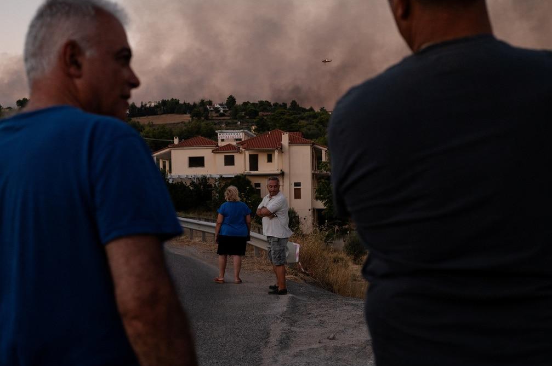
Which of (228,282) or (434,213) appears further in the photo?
(228,282)

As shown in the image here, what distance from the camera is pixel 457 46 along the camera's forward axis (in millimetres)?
1613

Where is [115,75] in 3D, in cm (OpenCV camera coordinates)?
(-47, -31, 203)

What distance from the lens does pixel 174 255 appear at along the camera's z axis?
1803 centimetres

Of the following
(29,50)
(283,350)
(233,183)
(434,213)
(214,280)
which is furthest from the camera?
(233,183)

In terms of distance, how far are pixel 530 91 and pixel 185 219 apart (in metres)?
21.8

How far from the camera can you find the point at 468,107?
1.53m

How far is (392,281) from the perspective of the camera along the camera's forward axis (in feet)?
5.25

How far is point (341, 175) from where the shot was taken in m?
1.71

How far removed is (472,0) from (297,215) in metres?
68.8

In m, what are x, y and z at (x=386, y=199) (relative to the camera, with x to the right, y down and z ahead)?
(0.25, 0.04, 1.61)

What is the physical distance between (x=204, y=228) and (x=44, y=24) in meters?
19.7

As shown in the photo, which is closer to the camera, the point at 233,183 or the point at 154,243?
the point at 154,243

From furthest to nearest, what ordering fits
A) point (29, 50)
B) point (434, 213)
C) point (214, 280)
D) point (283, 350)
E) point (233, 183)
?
point (233, 183), point (214, 280), point (283, 350), point (29, 50), point (434, 213)

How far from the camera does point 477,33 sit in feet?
5.54

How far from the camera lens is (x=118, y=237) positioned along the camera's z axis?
5.42 ft

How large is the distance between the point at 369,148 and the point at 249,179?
74471 mm

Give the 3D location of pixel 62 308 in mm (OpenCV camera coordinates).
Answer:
(-522, 308, 1694)

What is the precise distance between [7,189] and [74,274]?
11.0 inches

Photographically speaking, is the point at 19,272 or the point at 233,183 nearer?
the point at 19,272

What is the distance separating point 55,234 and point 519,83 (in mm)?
1123

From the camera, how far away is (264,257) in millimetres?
17014

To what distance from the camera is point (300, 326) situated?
8.69 m
